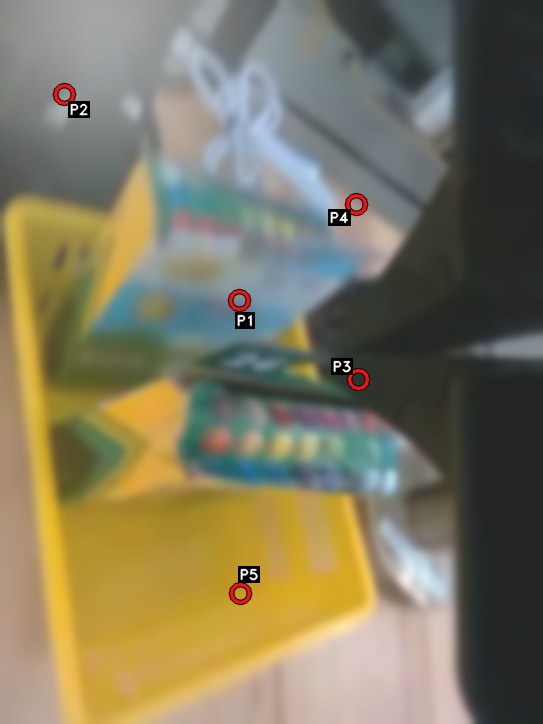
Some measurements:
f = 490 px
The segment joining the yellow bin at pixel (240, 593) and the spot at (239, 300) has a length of 122 millimeters.
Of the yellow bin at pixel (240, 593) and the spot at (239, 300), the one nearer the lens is the spot at (239, 300).
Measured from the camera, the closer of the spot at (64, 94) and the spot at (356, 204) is the spot at (64, 94).
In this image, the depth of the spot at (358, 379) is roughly 89 millimeters.
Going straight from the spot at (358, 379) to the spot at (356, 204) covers 329 millimeters.
